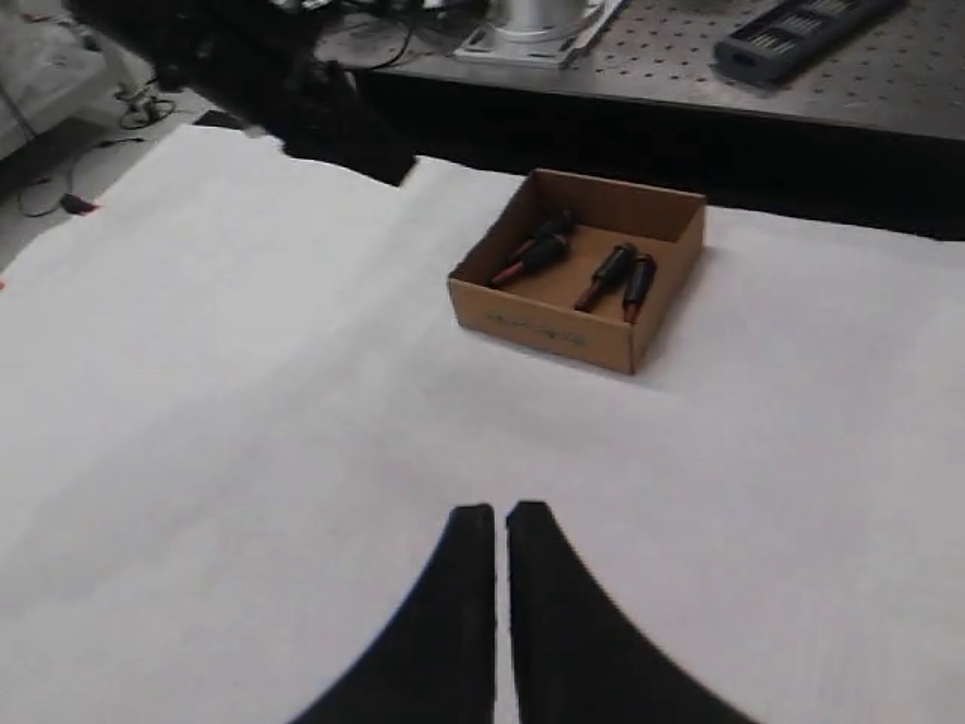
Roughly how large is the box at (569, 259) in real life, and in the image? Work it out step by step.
Physical size ≈ 16.0 cm
Endpoints: (484, 236), (682, 290)
Apparent size = √((682 − 484)² + (290 − 236)²) = 205 px
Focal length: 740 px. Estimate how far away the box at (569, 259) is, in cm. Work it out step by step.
Distance = focal length × physical size ÷ apparent size = 740 × 16.0 ÷ 205 = 57.8 cm
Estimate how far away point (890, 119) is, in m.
0.586
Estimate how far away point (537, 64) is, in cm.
73.0
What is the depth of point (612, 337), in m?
0.500
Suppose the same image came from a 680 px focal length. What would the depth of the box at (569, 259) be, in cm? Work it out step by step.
Distance = focal length × physical size ÷ apparent size = 680 × 16.0 ÷ 205 = 53.1 cm
